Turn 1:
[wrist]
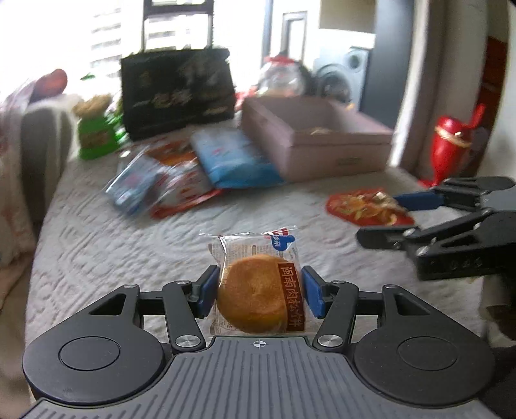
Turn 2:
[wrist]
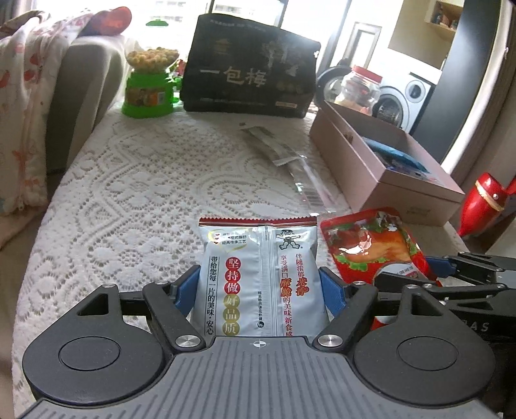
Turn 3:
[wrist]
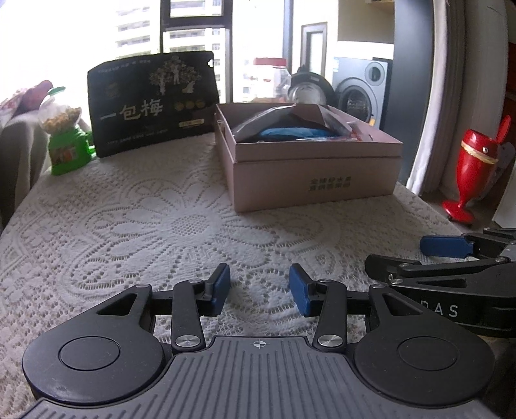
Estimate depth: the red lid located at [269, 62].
0.374 metres.
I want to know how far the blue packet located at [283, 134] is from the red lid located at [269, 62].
0.220 metres.
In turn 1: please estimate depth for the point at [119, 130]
0.383 metres.
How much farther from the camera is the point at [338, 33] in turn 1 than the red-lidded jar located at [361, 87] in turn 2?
1.098 metres.
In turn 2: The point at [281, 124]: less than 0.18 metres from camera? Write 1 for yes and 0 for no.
0
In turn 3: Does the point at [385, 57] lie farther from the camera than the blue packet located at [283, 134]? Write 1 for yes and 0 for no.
1
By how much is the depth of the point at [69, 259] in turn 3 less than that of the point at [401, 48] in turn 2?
1.228 metres.
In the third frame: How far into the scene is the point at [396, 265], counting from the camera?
0.137 metres.
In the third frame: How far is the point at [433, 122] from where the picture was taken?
1.040 metres.
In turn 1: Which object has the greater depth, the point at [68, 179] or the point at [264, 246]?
The point at [68, 179].
